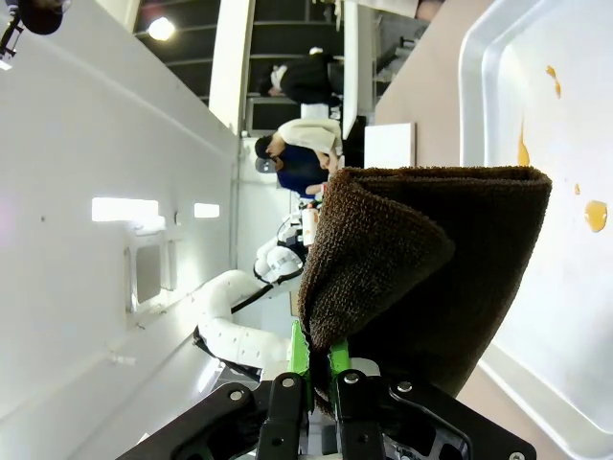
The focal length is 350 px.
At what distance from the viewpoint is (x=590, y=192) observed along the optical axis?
0.611ft

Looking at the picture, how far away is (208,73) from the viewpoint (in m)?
5.340

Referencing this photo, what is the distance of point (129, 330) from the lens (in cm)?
264.2

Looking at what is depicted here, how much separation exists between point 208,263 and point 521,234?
4912 mm

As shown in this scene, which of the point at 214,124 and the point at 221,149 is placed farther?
the point at 221,149

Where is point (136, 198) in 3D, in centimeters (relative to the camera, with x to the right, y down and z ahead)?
(-149.4, -34.0, 281.6)

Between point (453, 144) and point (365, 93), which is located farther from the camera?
point (365, 93)

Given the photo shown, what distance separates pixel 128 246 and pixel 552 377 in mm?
3009

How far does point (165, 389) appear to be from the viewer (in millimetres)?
3219

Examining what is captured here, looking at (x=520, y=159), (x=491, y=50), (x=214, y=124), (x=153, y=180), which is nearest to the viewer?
(x=520, y=159)

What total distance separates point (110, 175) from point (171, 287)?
1.567 meters

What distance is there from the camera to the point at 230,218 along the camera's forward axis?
5.572 meters

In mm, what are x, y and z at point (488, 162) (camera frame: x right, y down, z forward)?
(202, -84, 349)

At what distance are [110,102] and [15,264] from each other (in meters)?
1.479

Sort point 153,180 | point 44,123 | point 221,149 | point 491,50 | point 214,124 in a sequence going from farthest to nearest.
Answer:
point 221,149 → point 214,124 → point 153,180 → point 44,123 → point 491,50

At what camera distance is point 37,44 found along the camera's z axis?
1.348 m

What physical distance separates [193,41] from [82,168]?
14.506 feet

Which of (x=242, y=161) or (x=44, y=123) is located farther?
(x=242, y=161)

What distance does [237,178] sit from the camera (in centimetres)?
553.2

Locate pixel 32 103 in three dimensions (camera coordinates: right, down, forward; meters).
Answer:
(-1.550, -0.759, 1.428)

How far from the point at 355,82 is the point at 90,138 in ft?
6.017

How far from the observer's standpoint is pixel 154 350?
306.5cm

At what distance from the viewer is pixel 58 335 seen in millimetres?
1730
